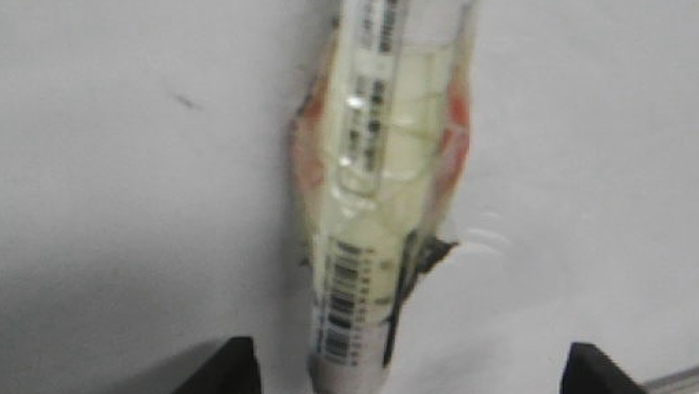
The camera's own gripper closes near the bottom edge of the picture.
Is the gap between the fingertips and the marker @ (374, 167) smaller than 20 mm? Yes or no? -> No.
